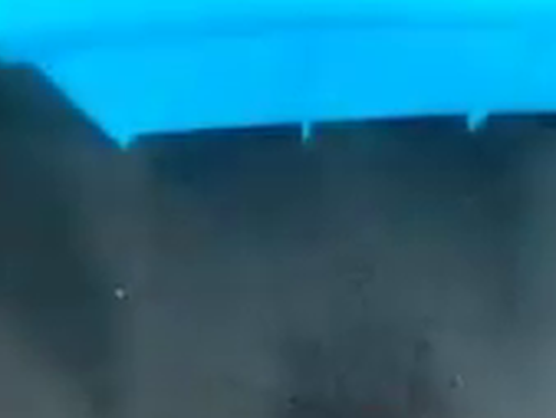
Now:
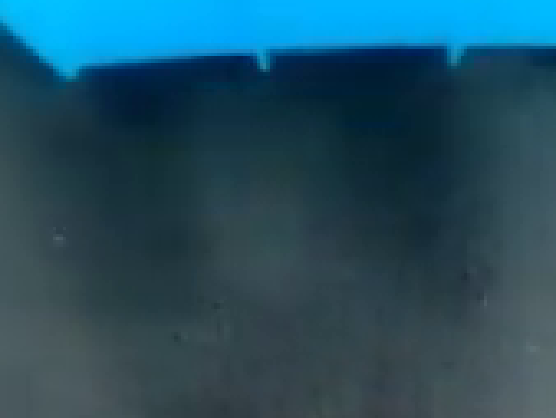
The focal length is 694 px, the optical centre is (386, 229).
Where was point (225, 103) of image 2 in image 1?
[261, 160]
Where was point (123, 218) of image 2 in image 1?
[175, 268]
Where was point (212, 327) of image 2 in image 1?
[262, 364]
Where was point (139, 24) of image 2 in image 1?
[196, 99]
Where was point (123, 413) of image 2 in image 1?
out of view
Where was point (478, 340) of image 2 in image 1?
[494, 368]
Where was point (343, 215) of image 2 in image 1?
[375, 262]
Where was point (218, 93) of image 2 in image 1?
[256, 151]
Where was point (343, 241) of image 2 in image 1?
[376, 286]
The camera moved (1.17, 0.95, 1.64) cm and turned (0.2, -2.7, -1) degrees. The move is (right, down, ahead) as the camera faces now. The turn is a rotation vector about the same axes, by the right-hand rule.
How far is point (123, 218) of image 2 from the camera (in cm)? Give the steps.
Match in image 1: (175, 268)
Lens distortion: too large to triangulate
Depth by eye ≈ 11.7 cm
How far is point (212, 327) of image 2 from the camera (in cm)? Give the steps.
Match in image 1: (262, 364)
Lens distortion: too large to triangulate
Depth by eye ≈ 11.6 cm
